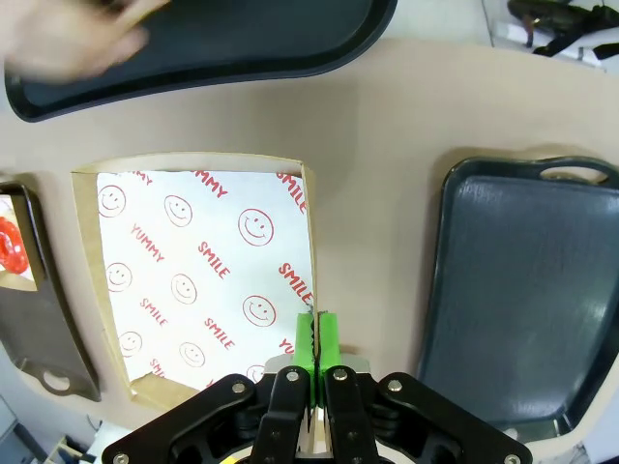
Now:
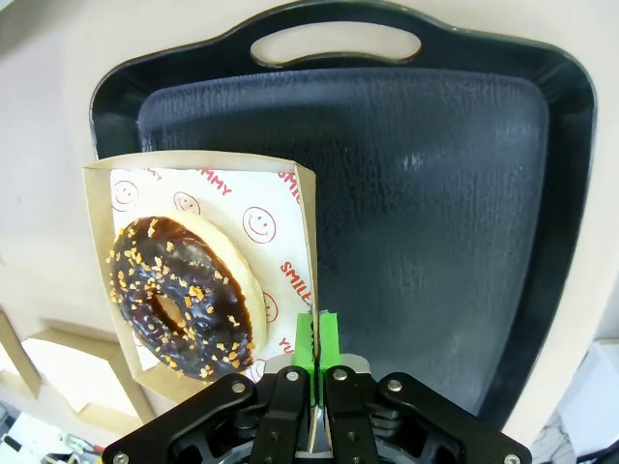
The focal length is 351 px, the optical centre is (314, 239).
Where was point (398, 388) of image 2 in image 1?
on the gripper
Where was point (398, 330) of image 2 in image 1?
[561, 326]
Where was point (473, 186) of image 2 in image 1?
[609, 246]
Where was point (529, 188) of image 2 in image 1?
out of view
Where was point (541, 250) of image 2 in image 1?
out of view
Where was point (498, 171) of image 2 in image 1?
out of view
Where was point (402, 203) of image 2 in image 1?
[580, 255]
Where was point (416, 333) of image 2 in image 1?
[568, 327]
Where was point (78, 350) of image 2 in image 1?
hidden
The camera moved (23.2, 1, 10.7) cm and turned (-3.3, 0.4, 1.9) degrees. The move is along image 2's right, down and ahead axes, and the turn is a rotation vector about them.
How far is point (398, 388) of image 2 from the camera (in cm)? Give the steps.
Match in image 1: it moves with the camera, so can't triangulate
Depth by eye ≈ 9.4 cm
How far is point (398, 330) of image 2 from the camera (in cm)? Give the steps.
Match in image 1: (561, 326)
Lens distortion: too large to triangulate
Depth by eye ≈ 23.3 cm
